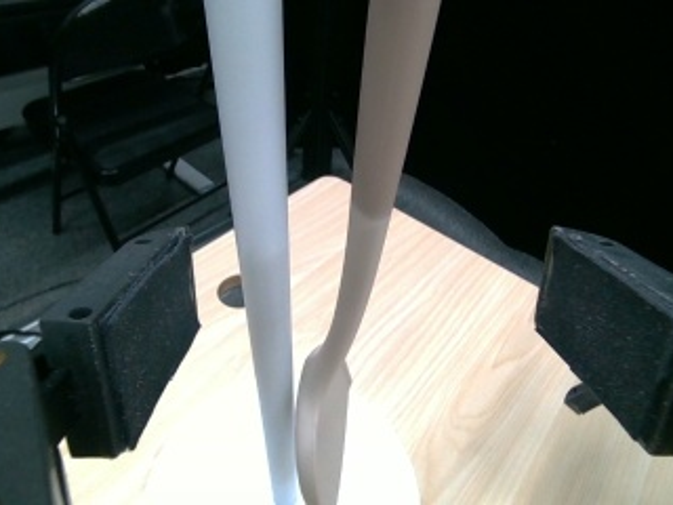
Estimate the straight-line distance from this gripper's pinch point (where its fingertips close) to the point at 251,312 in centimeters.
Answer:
8.9

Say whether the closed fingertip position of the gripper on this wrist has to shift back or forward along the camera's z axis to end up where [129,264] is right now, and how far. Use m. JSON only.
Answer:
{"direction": "back", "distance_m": 0.024}

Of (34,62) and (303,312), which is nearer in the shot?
(303,312)

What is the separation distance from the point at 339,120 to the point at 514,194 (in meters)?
0.622

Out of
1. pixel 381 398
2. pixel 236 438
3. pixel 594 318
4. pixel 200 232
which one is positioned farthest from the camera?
pixel 200 232

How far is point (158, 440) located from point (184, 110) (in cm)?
103.1

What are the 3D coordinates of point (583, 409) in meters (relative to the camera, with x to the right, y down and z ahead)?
(0.190, 0.120, 0.347)

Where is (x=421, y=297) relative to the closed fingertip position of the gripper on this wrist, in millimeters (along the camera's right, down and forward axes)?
(88, 50, 415)

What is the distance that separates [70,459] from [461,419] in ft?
1.096

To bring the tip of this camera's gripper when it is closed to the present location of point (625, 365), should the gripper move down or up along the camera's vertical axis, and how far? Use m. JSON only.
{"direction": "down", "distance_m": 0.019}

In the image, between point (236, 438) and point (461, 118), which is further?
point (461, 118)

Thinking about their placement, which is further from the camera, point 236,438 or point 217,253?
point 217,253

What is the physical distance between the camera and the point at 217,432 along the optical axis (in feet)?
1.246

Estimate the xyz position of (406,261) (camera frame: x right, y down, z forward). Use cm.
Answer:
(8.8, 1.2, 56.9)

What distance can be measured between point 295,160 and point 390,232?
1.338 meters

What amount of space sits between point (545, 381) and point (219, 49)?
1.496 feet

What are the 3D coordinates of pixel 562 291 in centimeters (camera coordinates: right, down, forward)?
(5.1, 0.9, 10.1)

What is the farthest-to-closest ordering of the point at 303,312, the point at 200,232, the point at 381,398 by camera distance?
the point at 200,232 → the point at 303,312 → the point at 381,398

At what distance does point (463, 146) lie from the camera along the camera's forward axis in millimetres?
1419

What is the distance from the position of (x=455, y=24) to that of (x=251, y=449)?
48.12 inches

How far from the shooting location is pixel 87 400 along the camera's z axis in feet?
0.239

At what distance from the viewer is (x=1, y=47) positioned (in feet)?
4.620

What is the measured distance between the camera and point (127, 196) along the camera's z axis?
5.410ft

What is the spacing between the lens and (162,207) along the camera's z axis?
162.2 centimetres

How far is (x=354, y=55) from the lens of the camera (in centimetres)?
148.1

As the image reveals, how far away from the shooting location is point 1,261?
4.502ft

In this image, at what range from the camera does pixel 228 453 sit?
36.9 centimetres
